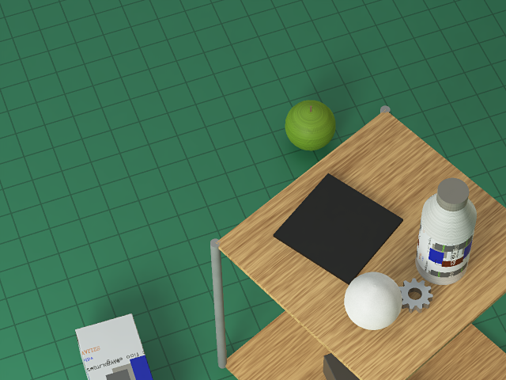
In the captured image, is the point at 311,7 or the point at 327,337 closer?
the point at 327,337

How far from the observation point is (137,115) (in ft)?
6.770

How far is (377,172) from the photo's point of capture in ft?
5.531

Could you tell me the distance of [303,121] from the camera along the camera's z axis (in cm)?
198.6

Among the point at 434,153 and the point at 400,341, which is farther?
the point at 434,153

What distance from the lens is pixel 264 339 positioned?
6.145 feet

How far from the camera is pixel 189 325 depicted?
6.202 ft

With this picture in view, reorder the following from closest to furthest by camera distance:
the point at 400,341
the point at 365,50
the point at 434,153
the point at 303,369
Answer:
the point at 400,341, the point at 434,153, the point at 303,369, the point at 365,50

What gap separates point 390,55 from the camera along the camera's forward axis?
2.114 m

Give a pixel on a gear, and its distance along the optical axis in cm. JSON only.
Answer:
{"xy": [418, 289], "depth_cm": 159.8}

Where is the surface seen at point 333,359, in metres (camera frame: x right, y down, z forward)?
(0.091, 0.191, 1.811)

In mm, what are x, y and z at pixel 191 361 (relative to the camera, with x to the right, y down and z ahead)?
(-72, 200, 1864)

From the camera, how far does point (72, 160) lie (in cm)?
202.6

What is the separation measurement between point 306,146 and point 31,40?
41.4cm

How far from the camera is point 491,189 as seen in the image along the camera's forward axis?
199.3 cm

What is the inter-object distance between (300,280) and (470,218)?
7.51 inches

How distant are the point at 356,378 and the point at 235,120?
42.2 centimetres

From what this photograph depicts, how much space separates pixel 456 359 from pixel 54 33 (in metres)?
0.707

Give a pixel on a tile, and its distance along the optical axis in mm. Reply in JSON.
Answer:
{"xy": [338, 228], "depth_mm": 1643}
